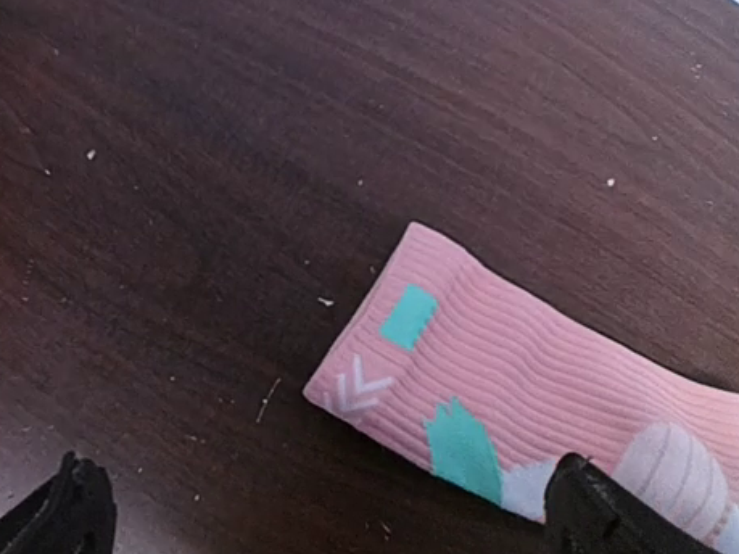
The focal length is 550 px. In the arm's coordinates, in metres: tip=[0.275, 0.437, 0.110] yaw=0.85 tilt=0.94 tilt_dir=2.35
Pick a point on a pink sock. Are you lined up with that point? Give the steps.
Pink sock: at (456, 367)
Where the gripper would land if lowered straight down: (304, 491)
Gap right in the image ≈ 0.056 m
Gap up in the image ≈ 0.044 m
Image right, in the arm's axes = (cos(yaw), sin(yaw)) = (cos(0.85), sin(0.85)) = (0.660, 0.751)
Image up, in the arm's axes = (-sin(yaw), cos(yaw)) = (-0.751, 0.660)
Move = gap right · image right + gap up · image up = 0.056 · (0.660, 0.751) + 0.044 · (-0.751, 0.660) = (0.004, 0.071) m
New position = tip + move = (0.275, 0.437) + (0.004, 0.071) = (0.279, 0.508) m
Distance to move = √(0.004² + 0.071²) = 0.071 m
Lined up (within 0.02 m)? 0.071 ≥ 0.02, so no
